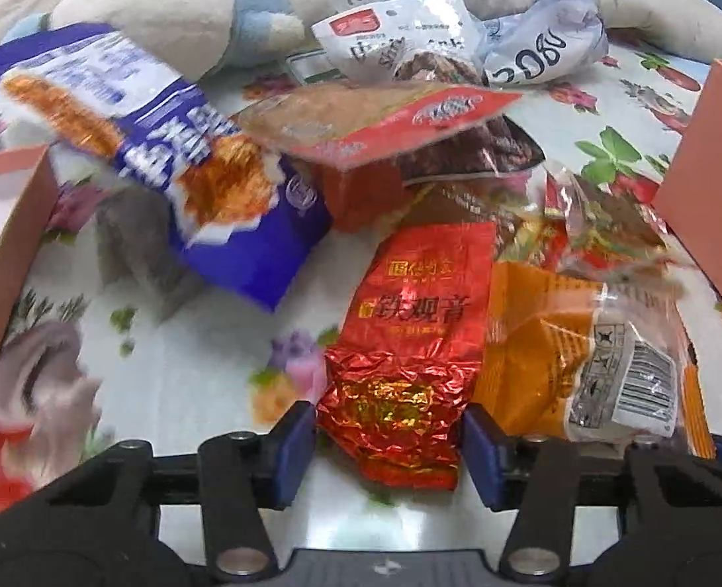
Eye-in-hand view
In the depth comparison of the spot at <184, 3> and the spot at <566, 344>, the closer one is the spot at <566, 344>.
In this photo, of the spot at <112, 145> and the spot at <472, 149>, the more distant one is the spot at <472, 149>.
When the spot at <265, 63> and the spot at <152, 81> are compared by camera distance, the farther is the spot at <265, 63>.
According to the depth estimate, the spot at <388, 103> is 230 mm from the camera.
